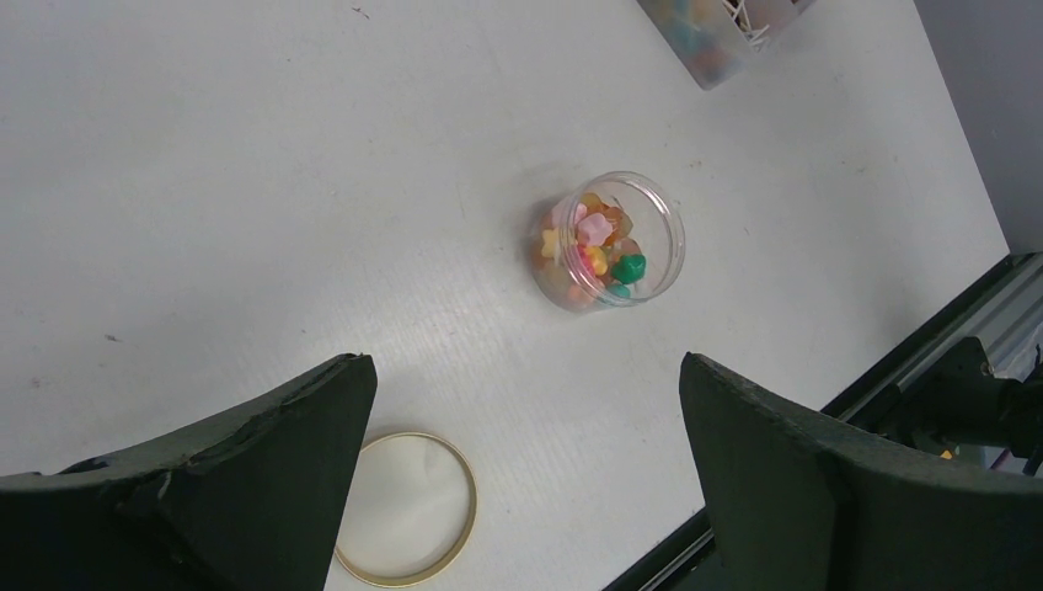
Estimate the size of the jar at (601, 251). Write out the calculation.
Physical size ≈ 9.8 cm
Opposite edges: (542, 290), (672, 206)
Apparent size = sqrt((672 - 542)^2 + (290 - 206)^2) = 155 px
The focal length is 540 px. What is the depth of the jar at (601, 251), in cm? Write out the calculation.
Depth = focal length * physical size / apparent size = 540 * 9.8 / 155 = 34.1 cm
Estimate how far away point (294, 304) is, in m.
0.294
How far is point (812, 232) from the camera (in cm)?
47.1
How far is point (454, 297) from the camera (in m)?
0.331
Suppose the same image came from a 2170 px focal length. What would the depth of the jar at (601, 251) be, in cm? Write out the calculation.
Depth = focal length * physical size / apparent size = 2170 * 9.8 / 155 = 137.2 cm
